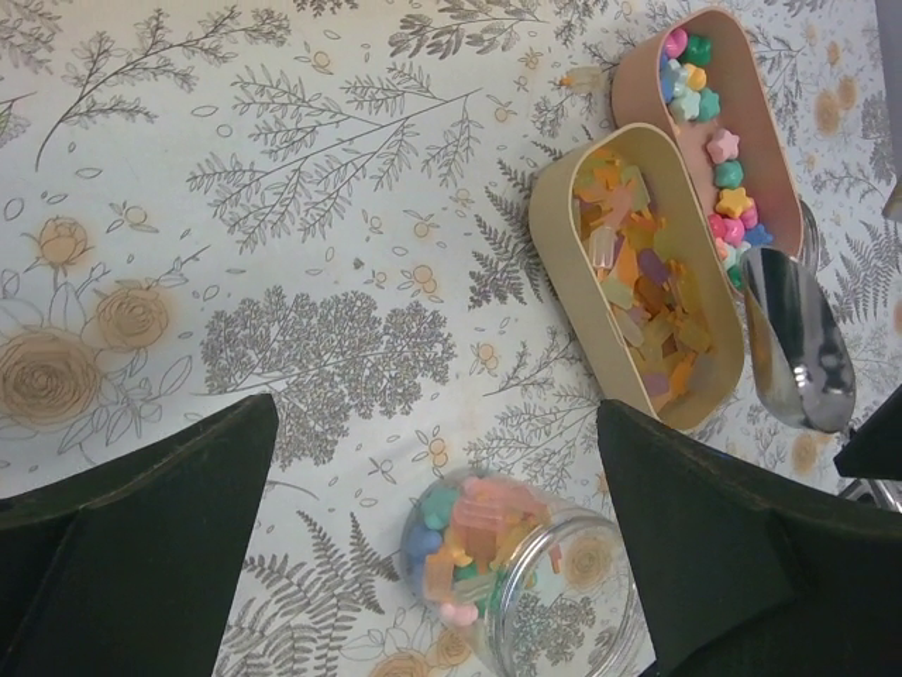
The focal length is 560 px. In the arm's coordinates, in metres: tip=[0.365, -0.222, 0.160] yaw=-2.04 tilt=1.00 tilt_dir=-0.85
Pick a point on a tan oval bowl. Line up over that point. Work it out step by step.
Tan oval bowl: pixel (640, 144)
Spot straight below the gripper: (294, 383)
Gap right in the picture: about 0.198 m
Gap up in the picture: about 0.143 m
Picture right, in the arm's axes = (cos(yaw), sin(yaw)) = (cos(-2.04), sin(-2.04)) = (-0.452, -0.892)
Picture up, in the arm's axes = (-sin(yaw), cos(yaw)) = (0.892, -0.452)
Move = gap right * picture right + gap up * picture up = 0.198 * (-0.452, -0.892) + 0.143 * (0.892, -0.452) = (0.038, -0.241) m
Target = tip + move = (0.365, -0.222) + (0.038, -0.241) = (0.403, -0.463) m
Length of the move = sqrt(0.038^2 + (-0.241)^2) = 0.244 m
Lined up before moving (within 0.02 m)? 0.244 >= 0.02, so no
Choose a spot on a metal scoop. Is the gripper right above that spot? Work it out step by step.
Metal scoop: pixel (804, 370)
Spot straight below the gripper: (294, 383)
Gap right in the picture: about 0.250 m
Gap up in the picture: about 0.007 m
Picture right, in the arm's axes = (cos(yaw), sin(yaw)) = (cos(-2.04), sin(-2.04)) = (-0.452, -0.892)
Picture up, in the arm's axes = (-sin(yaw), cos(yaw)) = (0.892, -0.452)
Move = gap right * picture right + gap up * picture up = 0.250 * (-0.452, -0.892) + 0.007 * (0.892, -0.452) = (-0.107, -0.226) m
Target = tip + move = (0.365, -0.222) + (-0.107, -0.226) = (0.258, -0.448) m
Length of the move = sqrt((-0.107)^2 + (-0.226)^2) = 0.250 m
Lined up (within 0.02 m)? 0.250 >= 0.02, so no
